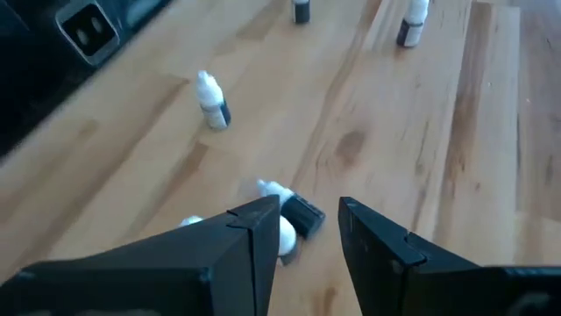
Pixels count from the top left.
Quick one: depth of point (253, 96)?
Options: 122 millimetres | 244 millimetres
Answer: 244 millimetres
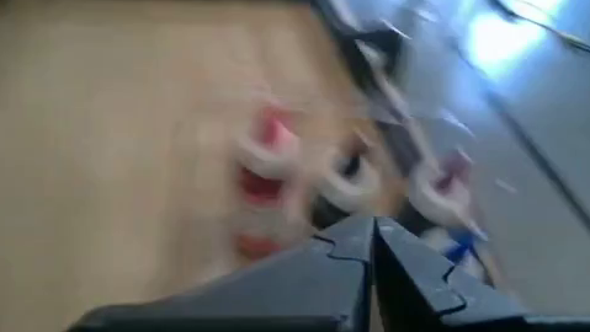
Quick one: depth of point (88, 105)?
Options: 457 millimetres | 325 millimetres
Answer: 325 millimetres
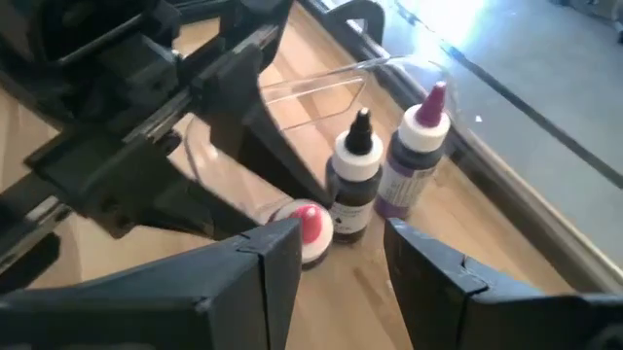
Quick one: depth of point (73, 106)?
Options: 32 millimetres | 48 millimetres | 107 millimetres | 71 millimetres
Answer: 107 millimetres
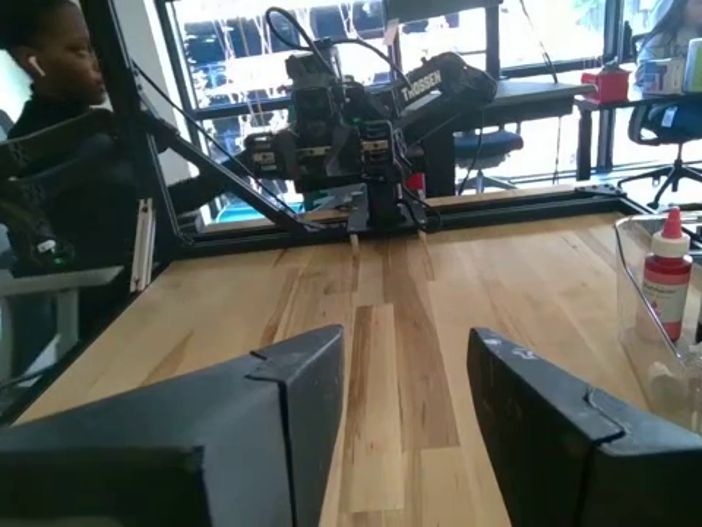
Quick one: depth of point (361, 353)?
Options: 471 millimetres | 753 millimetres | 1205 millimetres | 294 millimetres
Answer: 471 millimetres
